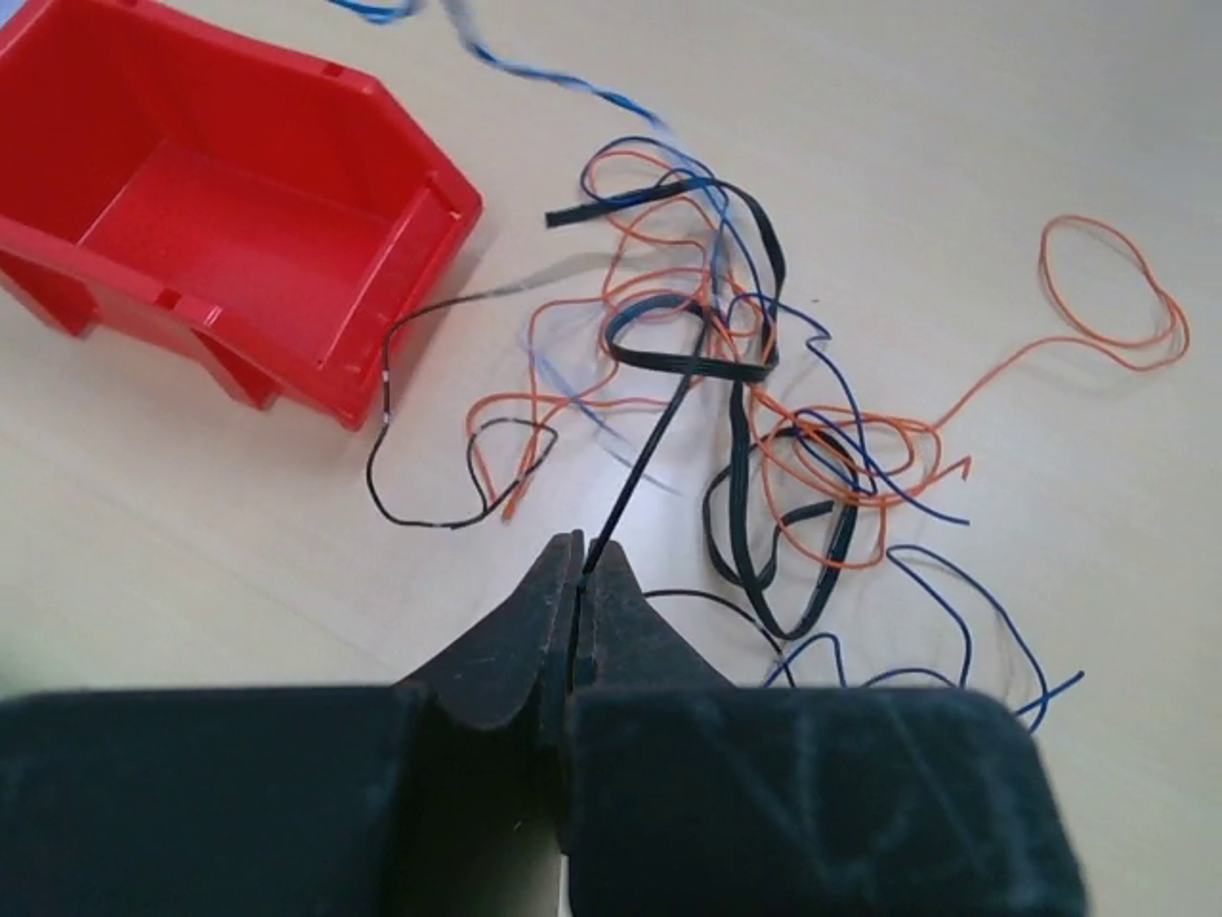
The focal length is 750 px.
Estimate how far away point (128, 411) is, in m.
0.31
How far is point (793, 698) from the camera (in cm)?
3.3
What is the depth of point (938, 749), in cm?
3.1
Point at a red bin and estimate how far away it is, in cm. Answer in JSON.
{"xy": [226, 199], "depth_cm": 35.0}
